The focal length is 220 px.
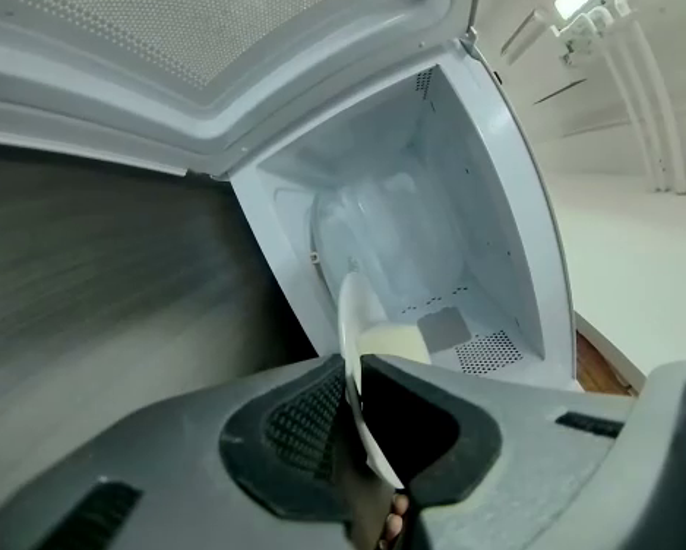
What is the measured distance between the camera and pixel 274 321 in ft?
0.692

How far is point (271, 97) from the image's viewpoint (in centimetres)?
11.1

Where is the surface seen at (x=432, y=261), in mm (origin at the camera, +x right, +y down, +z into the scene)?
(181, -26, 429)

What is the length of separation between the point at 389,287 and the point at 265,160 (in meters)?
0.352

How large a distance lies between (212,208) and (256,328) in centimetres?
11.6

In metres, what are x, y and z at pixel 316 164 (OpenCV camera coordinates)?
(-0.034, -0.137, 0.253)

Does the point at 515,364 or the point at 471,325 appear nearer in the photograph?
the point at 515,364

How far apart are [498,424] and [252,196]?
0.718 feet

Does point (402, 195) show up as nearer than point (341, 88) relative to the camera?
No

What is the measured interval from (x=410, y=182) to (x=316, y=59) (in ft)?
1.111

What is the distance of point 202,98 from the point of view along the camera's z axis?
3.88 inches

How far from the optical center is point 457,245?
393 millimetres

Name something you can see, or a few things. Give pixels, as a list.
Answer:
- food (391, 345)

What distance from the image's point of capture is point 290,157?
0.632 ft

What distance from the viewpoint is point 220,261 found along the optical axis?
0.174 meters

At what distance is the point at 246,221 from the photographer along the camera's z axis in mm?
221

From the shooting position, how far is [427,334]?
0.323m

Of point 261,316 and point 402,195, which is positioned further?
point 402,195
